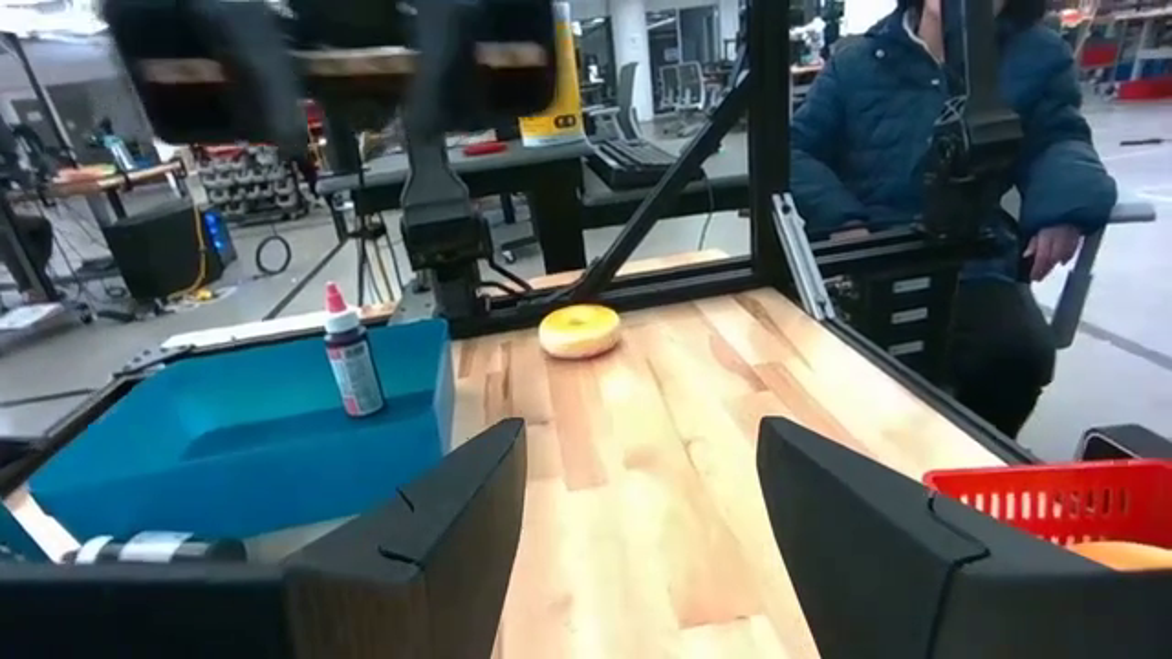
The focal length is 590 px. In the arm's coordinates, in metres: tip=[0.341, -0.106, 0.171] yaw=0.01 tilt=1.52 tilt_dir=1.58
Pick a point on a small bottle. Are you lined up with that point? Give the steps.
Small bottle: pixel (348, 357)
Going straight down, the gripper lands: below the image
Error right in the image ≈ -0.231 m
Error up in the image ≈ 0.360 m
Image right, in the arm's axes = (cos(yaw), sin(yaw)) = (cos(0.01), sin(0.01)) = (1.000, 0.010)
Image up, in the arm's axes = (-sin(yaw), cos(yaw)) = (-0.010, 1.000)
Move = error right · image right + error up · image up = -0.231 · (1.000, 0.010) + 0.360 · (-0.010, 1.000) = (-0.235, 0.358) m
Target = tip + move = (0.341, -0.106) + (-0.235, 0.358) = (0.106, 0.252) m
Length of the move = √((-0.235)² + 0.358²) = 0.428 m
Lined up (within 0.02 m)? 0.428 ≥ 0.02, so no
